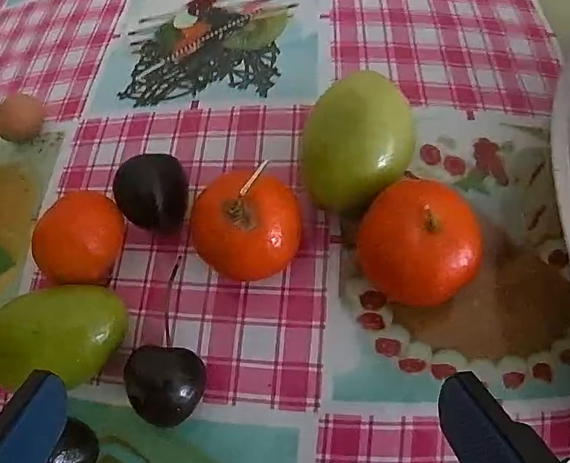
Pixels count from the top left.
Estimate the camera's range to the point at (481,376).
approximately 13.6 centimeters

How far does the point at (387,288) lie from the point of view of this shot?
approximately 13.5 centimeters

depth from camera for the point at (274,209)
approximately 13.8 centimeters

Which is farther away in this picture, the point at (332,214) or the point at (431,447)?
the point at (332,214)

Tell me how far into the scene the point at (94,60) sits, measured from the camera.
approximately 22.1 centimeters

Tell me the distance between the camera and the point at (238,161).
approximately 18.1 centimeters

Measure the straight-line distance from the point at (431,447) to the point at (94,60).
approximately 24.6 centimeters

